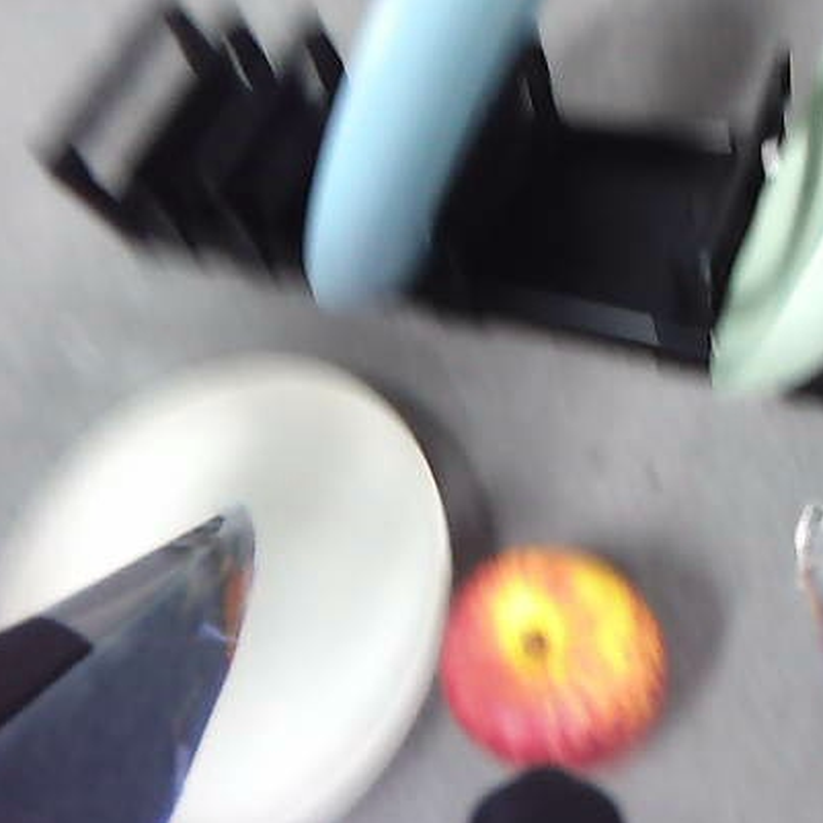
> Relative to the claw's center line in the wrist camera, how far up or down is the apple?
11.7 centimeters down
> how far left or right do the fingers have to go to be in line with the apple
0.6 centimeters to the right
> Determine if the end effector, advanced 5 centimeters along its pointing direction, would still be short of the apple.
Yes
